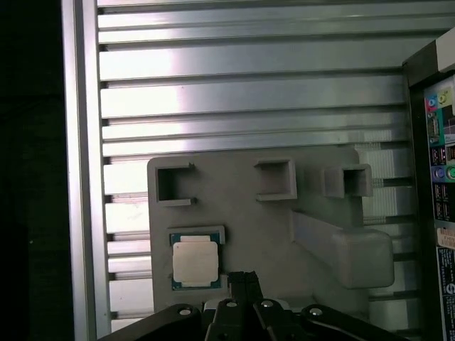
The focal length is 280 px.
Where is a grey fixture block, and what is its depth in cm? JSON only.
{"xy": [357, 255], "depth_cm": 14.8}
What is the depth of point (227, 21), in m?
0.299
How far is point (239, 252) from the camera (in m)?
0.285
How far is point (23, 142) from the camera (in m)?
1.119
